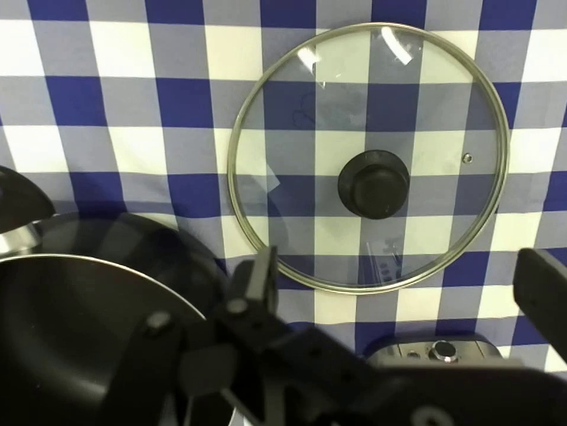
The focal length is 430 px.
Along the camera's viewing axis, the lid at <368, 160> is 342 mm out.
From the lens, the surface at <13, 24> is about 343 mm away.
The surface at <274, 49> lies at roughly 347 mm from the camera.
The distance from the camera to the surface at <2, 203> comes out to 287 mm.
From the surface at <274, 49> to the lid at <368, 160> it is 116 mm.
Of the two, the surface at <187, 286> and the surface at <247, 347>, the one nearest the camera is the surface at <247, 347>.
The surface at <247, 347> and the surface at <4, 65> are 358 mm apart.
